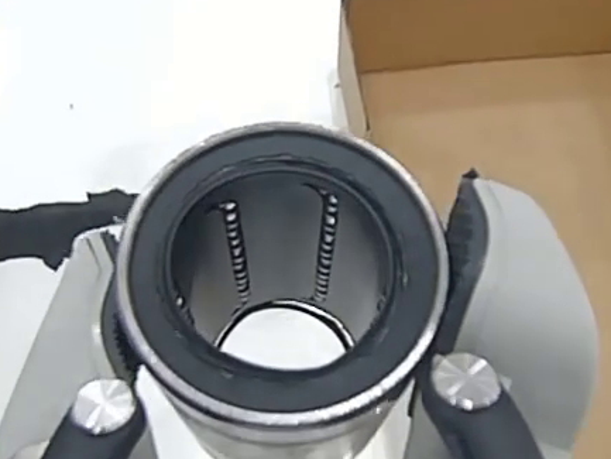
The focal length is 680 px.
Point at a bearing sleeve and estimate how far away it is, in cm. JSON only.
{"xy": [274, 414], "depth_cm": 9.7}
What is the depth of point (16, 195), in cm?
40.1
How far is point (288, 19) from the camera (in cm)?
47.6
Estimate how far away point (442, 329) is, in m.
0.103
